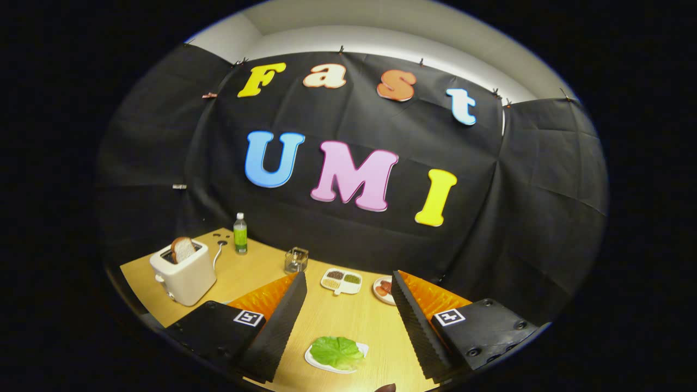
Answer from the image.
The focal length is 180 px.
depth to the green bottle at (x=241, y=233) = 649 millimeters
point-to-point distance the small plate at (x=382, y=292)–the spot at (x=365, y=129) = 798 millimeters
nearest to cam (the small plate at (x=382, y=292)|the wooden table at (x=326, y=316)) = the wooden table
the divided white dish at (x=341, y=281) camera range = 626 millimeters
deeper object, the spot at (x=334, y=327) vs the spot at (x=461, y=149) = the spot at (x=461, y=149)
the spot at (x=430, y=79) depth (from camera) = 711 millimeters
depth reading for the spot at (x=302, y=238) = 836 millimeters
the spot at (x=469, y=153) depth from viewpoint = 756 millimeters
